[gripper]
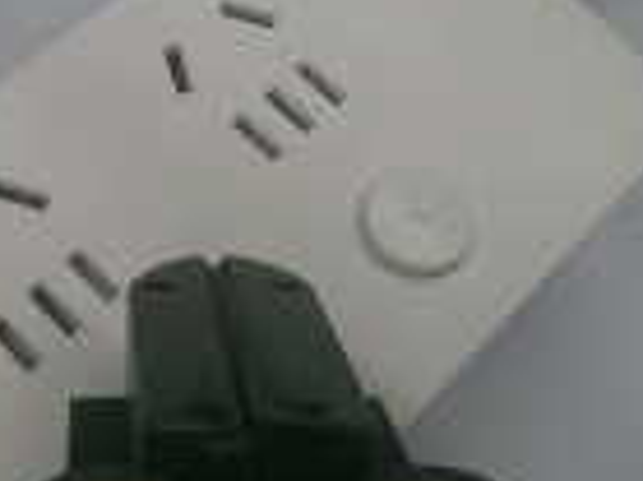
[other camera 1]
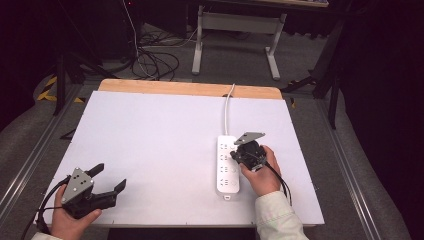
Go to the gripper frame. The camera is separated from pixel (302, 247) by 12.8 centimeters.
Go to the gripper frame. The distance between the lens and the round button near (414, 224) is 13.2 centimeters.
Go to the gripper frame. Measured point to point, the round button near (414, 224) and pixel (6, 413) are 5.6 centimeters apart.
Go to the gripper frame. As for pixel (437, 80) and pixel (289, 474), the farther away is pixel (437, 80).
